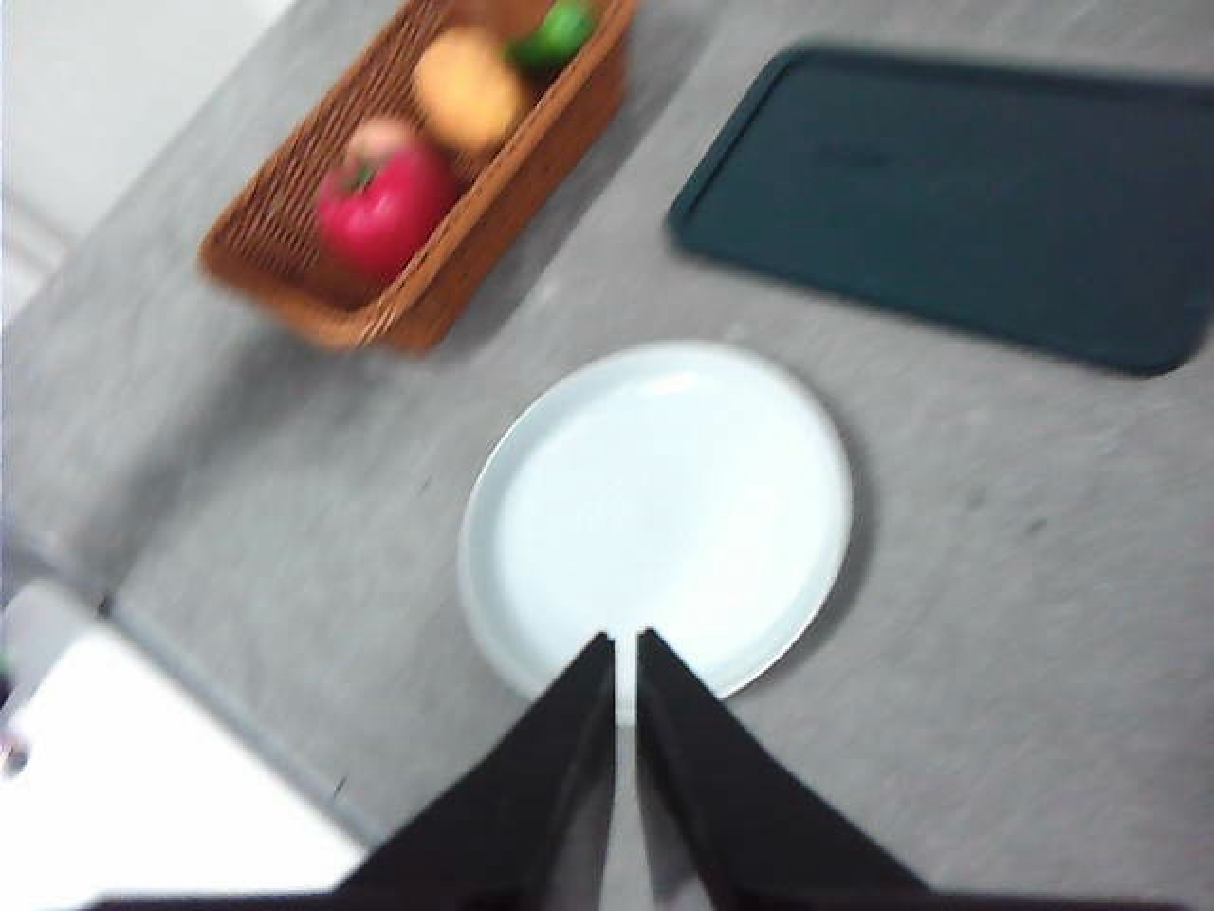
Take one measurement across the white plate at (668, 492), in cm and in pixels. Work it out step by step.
Physical size: about 18.7 cm
Opposite edges: (461, 583), (849, 474)
Apparent size = sqrt((849 - 461)^2 + (583 - 474)^2) = 403 px
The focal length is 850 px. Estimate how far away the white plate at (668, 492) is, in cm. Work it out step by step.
Depth = focal length * physical size / apparent size = 850 * 18.7 / 403 = 39.4 cm
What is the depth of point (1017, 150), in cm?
42.2
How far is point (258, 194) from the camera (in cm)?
55.5
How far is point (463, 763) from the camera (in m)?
0.386
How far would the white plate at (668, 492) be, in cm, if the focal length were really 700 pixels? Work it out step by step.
Depth = focal length * physical size / apparent size = 700 * 18.7 / 403 = 32.5 cm
